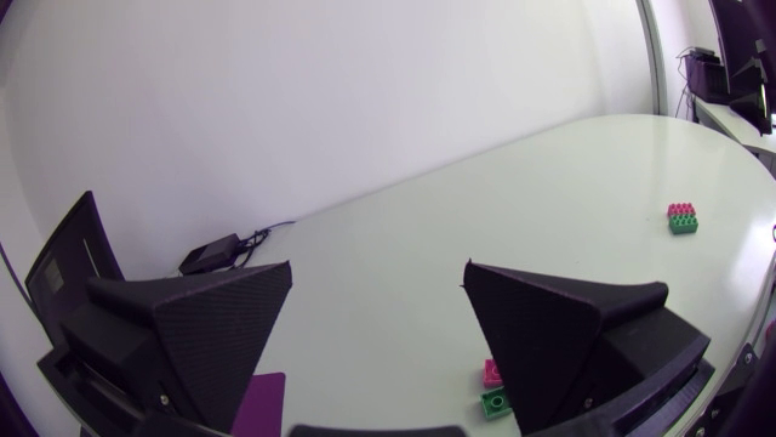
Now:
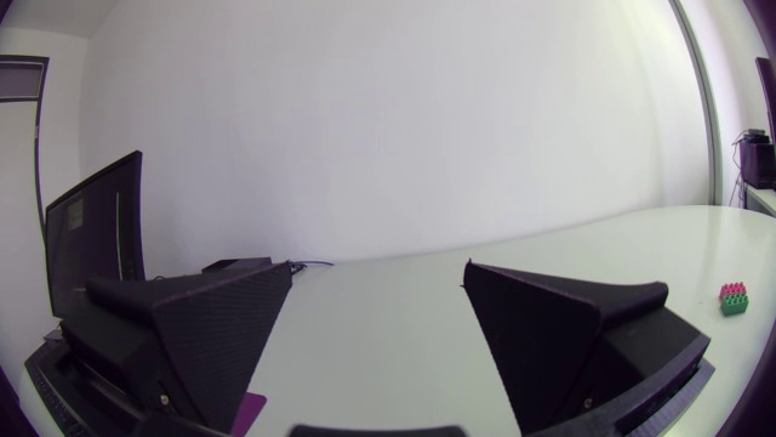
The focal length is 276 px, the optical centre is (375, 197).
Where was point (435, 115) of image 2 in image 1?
[361, 58]
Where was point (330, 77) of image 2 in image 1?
[248, 43]
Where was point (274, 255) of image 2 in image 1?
[238, 230]
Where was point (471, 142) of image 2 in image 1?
[401, 78]
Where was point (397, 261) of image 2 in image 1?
[352, 204]
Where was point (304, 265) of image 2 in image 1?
[269, 230]
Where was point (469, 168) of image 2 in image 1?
[404, 102]
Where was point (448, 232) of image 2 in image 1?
[394, 166]
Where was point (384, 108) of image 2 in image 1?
[309, 62]
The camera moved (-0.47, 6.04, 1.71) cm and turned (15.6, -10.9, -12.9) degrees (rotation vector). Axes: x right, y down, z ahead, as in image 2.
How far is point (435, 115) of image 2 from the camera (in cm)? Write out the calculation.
Same point in image 1: (361, 58)
Lens distortion: too large to triangulate
Depth: about 72.6 cm
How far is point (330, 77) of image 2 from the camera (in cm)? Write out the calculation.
Same point in image 1: (248, 43)
Lens distortion: too large to triangulate
Depth: about 74.5 cm
